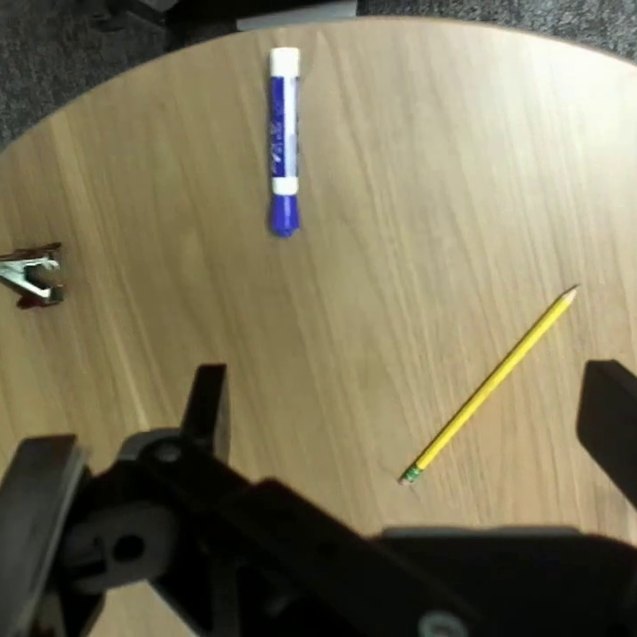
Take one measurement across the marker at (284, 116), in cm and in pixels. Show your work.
Physical size ≈ 12.5 cm
Edge pixels: (284, 47), (284, 237)
Apparent size = 237 - 47 = 190 px
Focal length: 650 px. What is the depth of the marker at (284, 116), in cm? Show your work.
Distance = focal length × physical size / apparent size = 650 × 12.5 / 190 = 42.8 cm
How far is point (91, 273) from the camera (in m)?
0.500
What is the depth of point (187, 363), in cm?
50.3
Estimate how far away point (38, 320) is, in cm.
51.6
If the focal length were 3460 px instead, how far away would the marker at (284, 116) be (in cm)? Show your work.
Distance = focal length × physical size / apparent size = 3460 × 12.5 / 190 = 227.6 cm
